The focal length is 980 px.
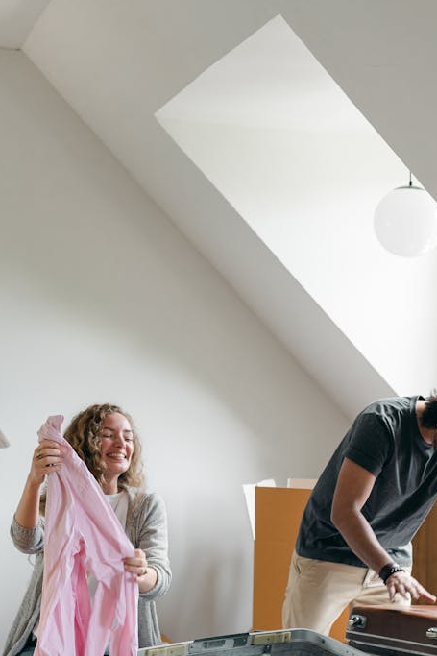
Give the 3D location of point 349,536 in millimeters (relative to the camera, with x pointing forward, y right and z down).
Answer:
(2445, 331, 528)

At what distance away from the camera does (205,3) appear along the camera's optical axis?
9.17 ft

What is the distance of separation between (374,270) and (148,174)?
1006 mm

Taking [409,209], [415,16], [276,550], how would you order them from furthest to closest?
1. [276,550]
2. [409,209]
3. [415,16]

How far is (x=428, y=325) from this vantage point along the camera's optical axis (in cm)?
384

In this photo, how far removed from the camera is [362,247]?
376cm

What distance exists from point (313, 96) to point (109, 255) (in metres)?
1.22

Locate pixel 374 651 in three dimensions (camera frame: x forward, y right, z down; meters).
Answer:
(2.23, 0.36, 0.75)

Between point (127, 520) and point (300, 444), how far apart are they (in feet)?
5.80

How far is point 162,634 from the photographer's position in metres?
4.13

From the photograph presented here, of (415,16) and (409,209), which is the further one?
(409,209)

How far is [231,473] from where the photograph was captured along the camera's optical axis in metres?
4.26

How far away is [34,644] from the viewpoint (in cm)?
255

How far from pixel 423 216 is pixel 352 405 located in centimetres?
140

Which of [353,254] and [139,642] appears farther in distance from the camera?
[353,254]

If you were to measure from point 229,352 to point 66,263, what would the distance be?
801mm

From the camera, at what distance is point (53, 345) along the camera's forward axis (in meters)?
4.03

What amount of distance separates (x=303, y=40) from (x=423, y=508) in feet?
4.20

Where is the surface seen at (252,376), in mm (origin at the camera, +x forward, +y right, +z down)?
(4321, 149, 217)

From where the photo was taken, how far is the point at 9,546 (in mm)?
3872

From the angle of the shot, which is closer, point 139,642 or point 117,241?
point 139,642

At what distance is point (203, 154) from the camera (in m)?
3.57

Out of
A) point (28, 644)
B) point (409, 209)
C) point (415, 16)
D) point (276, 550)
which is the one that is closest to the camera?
point (415, 16)
